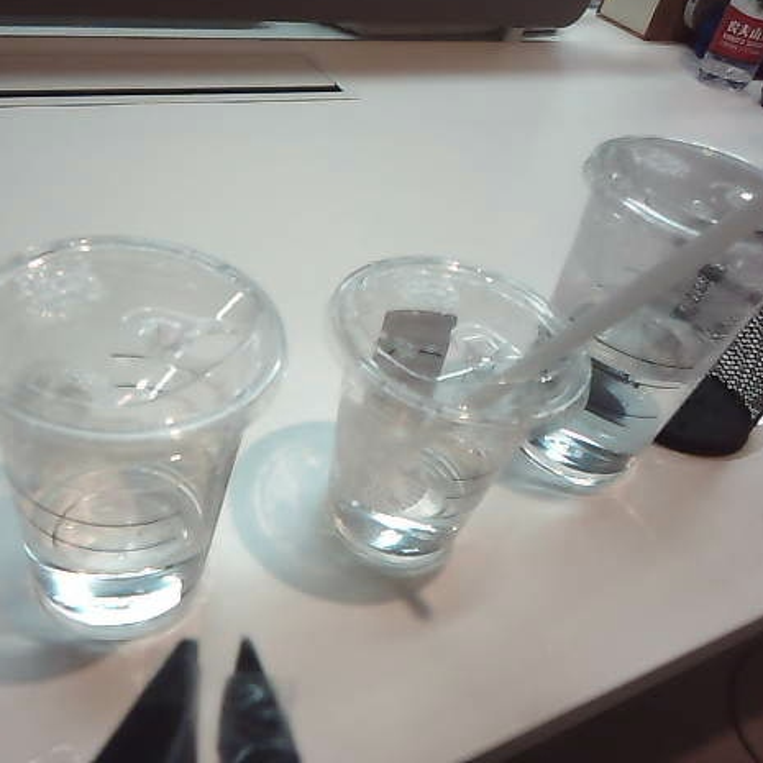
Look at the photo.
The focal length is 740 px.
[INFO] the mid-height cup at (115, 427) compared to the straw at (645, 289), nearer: mid-height cup
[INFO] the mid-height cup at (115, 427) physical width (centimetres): 8.7
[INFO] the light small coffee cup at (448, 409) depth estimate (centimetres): 23.8
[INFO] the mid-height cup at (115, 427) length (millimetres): 123
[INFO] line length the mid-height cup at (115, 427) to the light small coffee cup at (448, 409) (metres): 0.106
